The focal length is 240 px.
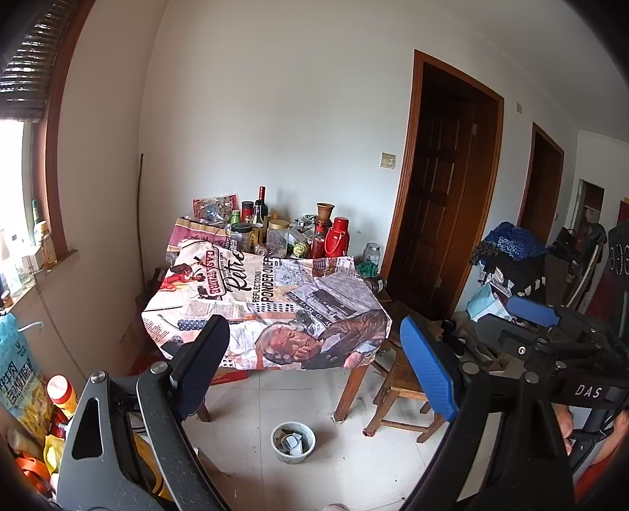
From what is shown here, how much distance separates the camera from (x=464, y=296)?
5.851 feet

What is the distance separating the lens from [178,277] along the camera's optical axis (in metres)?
0.771

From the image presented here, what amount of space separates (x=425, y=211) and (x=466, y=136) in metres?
0.826

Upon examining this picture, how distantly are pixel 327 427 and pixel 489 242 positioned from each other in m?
1.710

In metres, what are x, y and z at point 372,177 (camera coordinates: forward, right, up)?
(1.302, 0.328, 0.431)

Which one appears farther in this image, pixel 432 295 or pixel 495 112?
pixel 432 295

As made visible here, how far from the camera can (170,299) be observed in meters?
0.664

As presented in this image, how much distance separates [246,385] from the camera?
1.160 m

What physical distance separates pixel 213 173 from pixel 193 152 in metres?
0.164

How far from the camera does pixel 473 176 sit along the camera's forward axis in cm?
156.2

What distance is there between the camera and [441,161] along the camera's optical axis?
1853 millimetres

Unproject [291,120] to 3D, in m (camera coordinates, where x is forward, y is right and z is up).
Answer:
(1.109, -0.122, 0.689)

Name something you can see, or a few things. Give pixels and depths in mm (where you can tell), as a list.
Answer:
- red-capped jar (61, 393)
- low wooden stool (405, 377): 824 mm
- newspaper-print cloth (274, 310): 708 mm
- red flask (337, 238): 1027 mm
- table (354, 383): 865 mm
- small pale tub (293, 442): 791 mm

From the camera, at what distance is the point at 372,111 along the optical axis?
1.138 metres

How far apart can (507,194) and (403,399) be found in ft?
5.725

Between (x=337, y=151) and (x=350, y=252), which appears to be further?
(x=350, y=252)

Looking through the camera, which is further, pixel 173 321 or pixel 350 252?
pixel 350 252

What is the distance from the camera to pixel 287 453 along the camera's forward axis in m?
0.751
